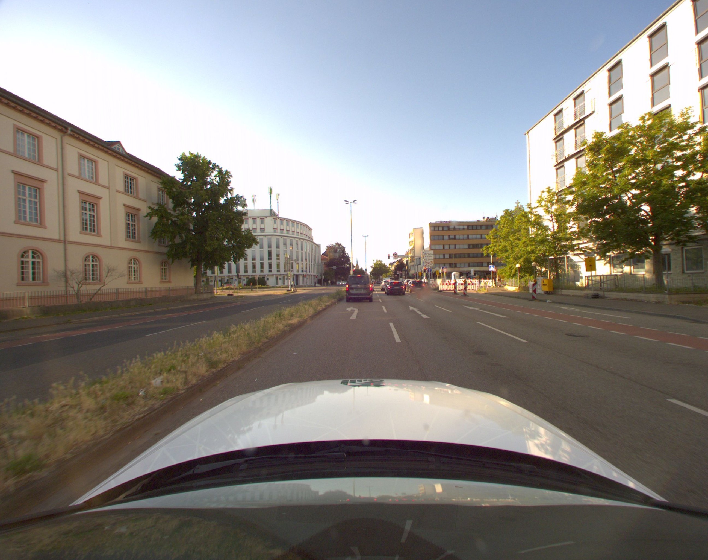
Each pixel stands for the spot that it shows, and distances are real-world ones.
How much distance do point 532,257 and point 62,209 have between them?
119 ft

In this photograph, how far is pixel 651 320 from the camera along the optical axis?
938 cm

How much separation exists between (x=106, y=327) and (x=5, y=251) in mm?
12320

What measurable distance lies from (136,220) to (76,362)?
25.5 m

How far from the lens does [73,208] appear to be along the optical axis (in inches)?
768

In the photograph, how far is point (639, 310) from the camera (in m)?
11.6

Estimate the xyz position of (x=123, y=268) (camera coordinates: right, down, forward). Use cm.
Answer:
(-2057, -84, 2316)

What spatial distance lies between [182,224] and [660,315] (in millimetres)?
33031

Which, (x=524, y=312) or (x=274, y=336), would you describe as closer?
(x=274, y=336)

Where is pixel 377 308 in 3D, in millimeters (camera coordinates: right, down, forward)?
(977, 1571, 14232)

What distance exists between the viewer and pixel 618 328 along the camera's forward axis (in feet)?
25.3

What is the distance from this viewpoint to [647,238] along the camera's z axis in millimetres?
14667

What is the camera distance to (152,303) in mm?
21105

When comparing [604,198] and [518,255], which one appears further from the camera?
[518,255]

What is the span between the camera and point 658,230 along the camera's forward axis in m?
12.6

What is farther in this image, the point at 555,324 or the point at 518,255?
the point at 518,255

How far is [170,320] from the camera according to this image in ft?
39.1

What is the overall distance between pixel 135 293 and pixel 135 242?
4601mm

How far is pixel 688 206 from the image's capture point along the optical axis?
45.5 ft

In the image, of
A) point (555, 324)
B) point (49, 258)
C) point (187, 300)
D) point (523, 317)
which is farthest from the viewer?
point (187, 300)

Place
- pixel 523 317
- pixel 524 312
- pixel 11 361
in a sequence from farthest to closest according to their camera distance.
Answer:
pixel 524 312, pixel 523 317, pixel 11 361

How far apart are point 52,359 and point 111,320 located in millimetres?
9836

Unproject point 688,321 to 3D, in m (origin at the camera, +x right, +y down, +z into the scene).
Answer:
(11.58, 1.49, 9.31)
